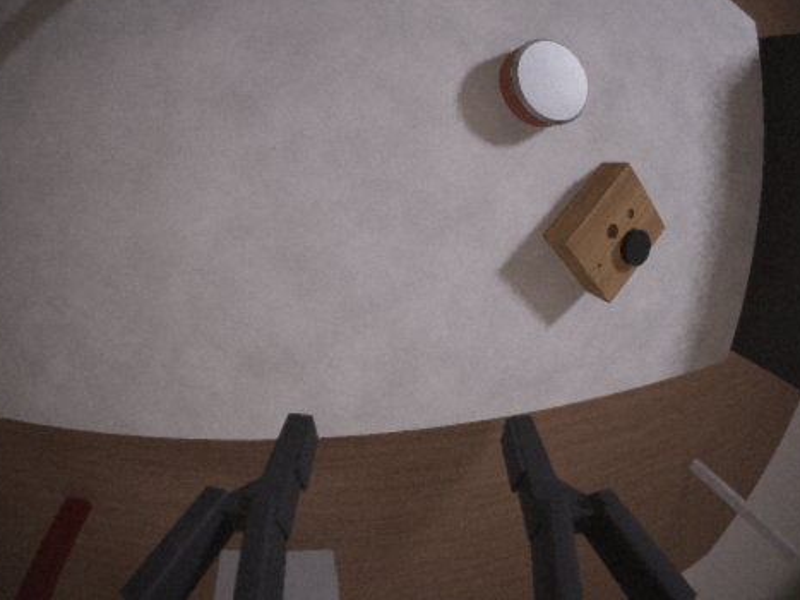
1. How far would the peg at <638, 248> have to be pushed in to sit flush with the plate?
About 9 millimeters.
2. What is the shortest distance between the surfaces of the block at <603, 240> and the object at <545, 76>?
About 69 millimeters.
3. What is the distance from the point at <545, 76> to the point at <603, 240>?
About 167 millimeters.
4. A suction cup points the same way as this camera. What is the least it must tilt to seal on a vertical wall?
About 68°.
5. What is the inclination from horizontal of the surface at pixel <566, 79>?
About 0°.
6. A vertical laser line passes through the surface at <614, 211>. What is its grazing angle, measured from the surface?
About 90°.
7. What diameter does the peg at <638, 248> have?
About 39 millimeters.
